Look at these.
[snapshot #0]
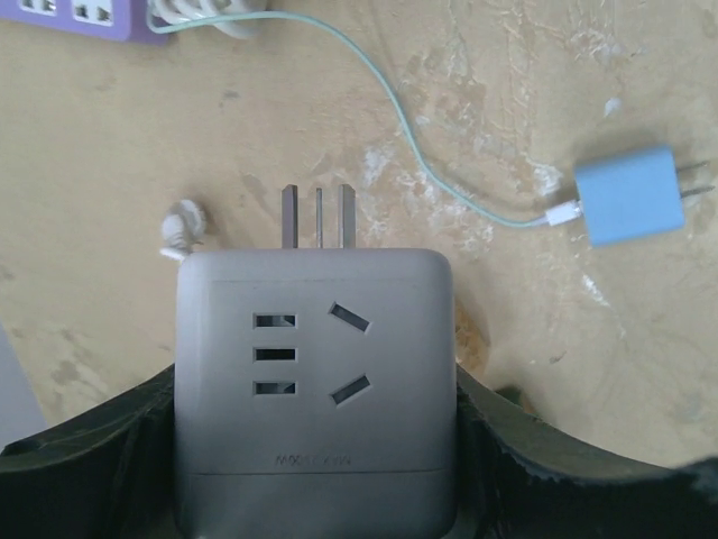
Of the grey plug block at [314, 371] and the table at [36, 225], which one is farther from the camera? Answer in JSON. {"result": "table"}
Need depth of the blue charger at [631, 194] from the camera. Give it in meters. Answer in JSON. {"result_m": 0.231}
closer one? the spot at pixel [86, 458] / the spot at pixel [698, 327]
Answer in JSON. {"result": "spot at pixel [86, 458]"}
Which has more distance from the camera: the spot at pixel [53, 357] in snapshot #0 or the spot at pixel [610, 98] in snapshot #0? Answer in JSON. {"result": "spot at pixel [53, 357] in snapshot #0"}
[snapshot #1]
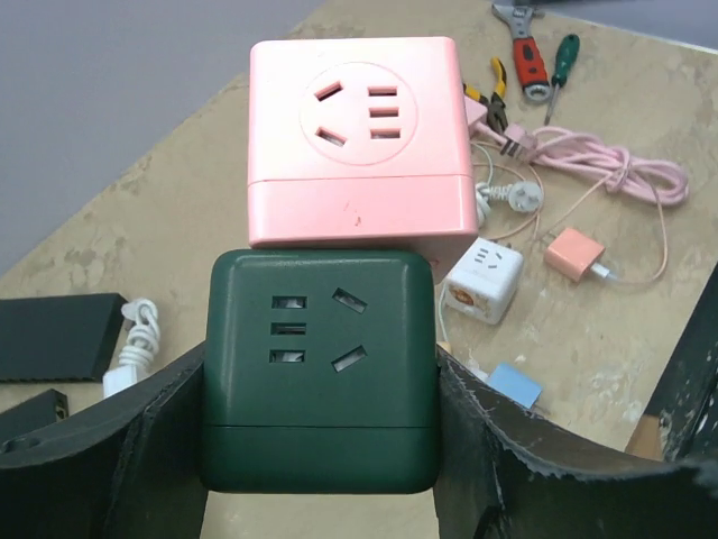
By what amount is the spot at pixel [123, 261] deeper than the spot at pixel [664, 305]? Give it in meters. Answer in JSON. {"result_m": 0.136}
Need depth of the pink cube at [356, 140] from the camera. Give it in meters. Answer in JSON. {"result_m": 0.124}
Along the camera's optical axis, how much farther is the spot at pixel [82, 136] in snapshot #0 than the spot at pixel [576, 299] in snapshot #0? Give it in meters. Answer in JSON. {"result_m": 0.090}
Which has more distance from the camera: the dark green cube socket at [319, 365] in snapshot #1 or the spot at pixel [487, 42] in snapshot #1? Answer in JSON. {"result": "spot at pixel [487, 42] in snapshot #1"}
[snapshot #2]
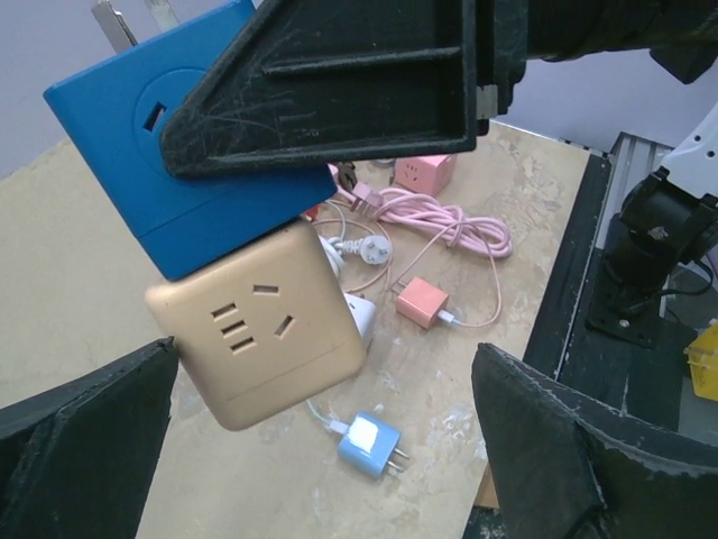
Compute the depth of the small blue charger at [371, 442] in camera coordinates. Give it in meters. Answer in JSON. {"result_m": 0.409}
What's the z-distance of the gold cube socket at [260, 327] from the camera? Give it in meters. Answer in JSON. {"result_m": 0.146}
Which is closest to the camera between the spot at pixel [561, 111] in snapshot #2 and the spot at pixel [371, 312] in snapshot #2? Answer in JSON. {"result": "spot at pixel [371, 312] in snapshot #2"}
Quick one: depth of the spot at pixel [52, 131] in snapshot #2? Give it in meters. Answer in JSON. {"result_m": 0.680}
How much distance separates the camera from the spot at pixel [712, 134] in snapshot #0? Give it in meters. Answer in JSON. {"result_m": 0.235}
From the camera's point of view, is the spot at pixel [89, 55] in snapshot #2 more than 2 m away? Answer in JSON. {"result": false}
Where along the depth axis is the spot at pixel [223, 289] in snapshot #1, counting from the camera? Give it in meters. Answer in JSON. {"result_m": 0.114}
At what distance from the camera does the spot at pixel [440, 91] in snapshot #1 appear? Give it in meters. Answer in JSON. {"result_m": 0.129}
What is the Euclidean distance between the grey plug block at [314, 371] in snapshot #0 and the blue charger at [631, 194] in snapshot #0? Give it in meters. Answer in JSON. {"result_m": 0.205}
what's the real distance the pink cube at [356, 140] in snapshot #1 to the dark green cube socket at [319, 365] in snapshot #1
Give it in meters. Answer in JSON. {"result_m": 0.057}
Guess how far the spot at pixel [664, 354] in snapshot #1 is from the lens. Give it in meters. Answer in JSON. {"result_m": 0.440}
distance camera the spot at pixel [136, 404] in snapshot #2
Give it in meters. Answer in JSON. {"result_m": 0.116}
